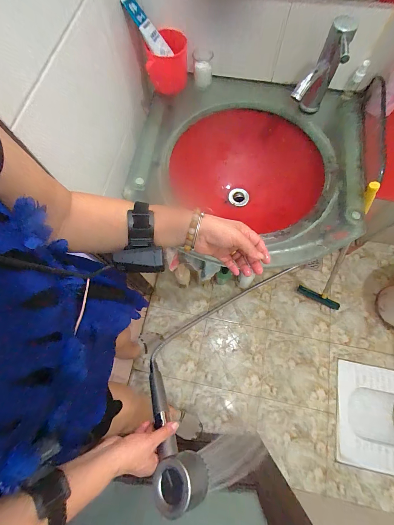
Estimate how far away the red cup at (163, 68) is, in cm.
61.0
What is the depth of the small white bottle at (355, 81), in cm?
59.1
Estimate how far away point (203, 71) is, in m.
0.59
